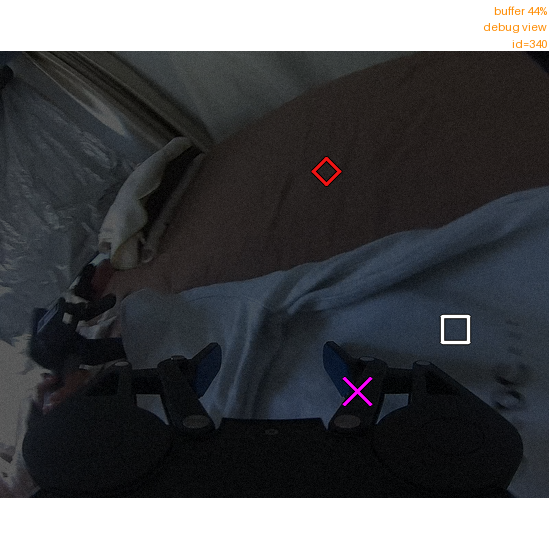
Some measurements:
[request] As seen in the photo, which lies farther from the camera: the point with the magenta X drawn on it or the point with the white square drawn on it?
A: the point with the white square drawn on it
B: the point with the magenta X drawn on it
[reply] A
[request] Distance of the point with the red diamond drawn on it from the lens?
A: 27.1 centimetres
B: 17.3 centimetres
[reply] A
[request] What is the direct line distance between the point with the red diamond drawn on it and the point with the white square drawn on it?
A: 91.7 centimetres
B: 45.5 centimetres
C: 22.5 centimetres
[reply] C
